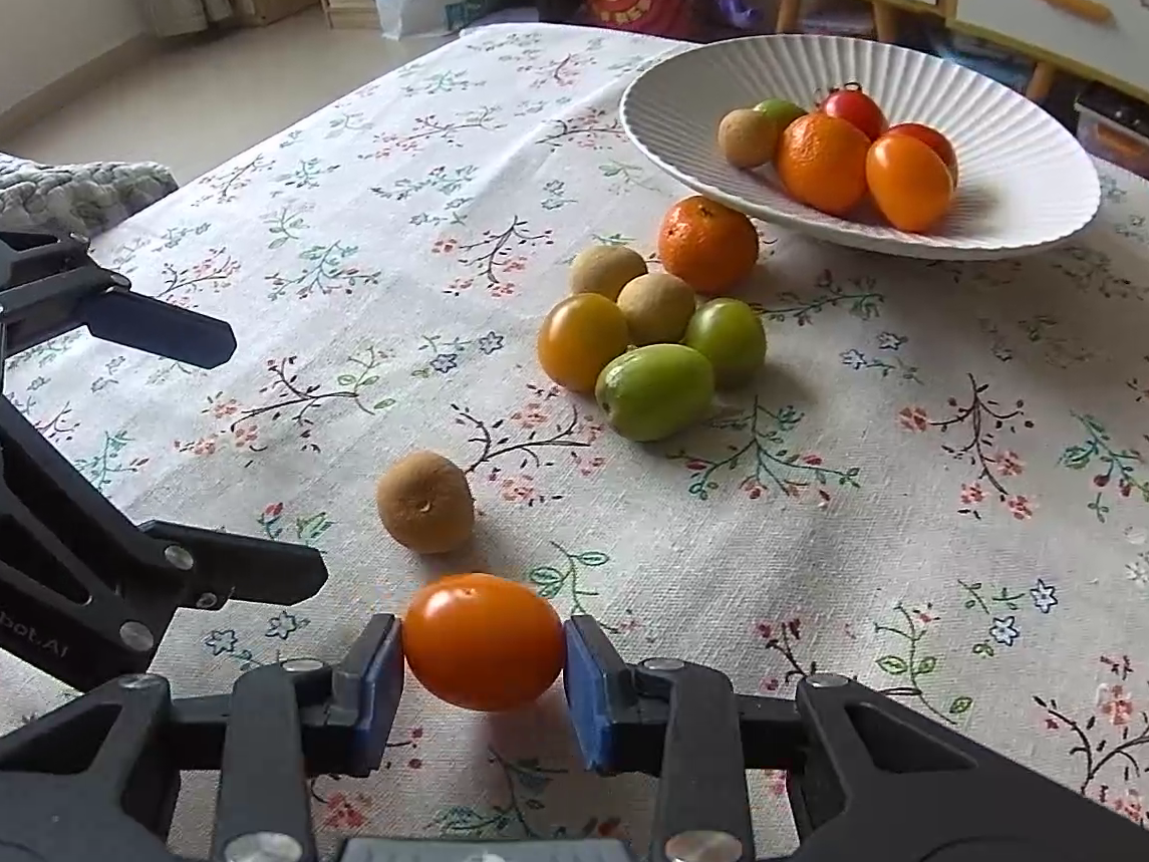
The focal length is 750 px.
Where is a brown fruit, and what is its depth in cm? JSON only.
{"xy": [424, 503], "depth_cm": 19.5}
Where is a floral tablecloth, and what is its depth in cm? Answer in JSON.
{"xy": [989, 582], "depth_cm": 16.8}
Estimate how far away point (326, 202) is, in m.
0.357
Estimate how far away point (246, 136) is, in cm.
131.8
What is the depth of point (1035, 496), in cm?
18.1
